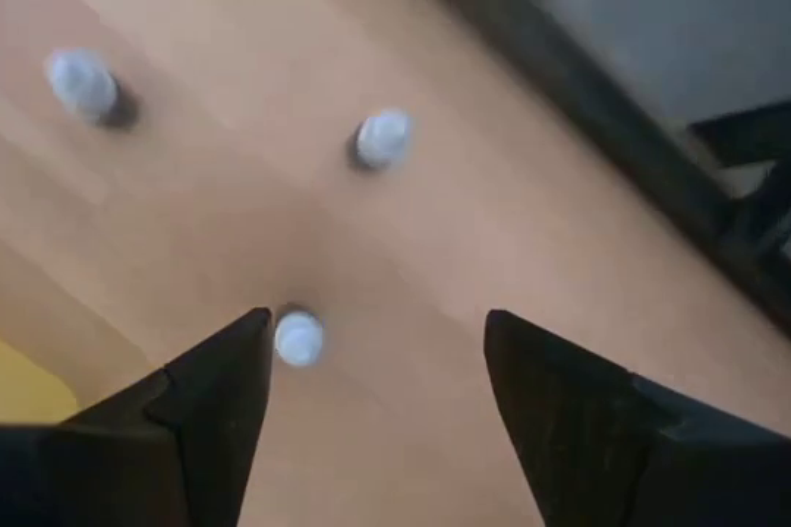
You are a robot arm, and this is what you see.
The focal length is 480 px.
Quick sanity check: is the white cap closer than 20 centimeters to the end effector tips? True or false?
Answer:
true
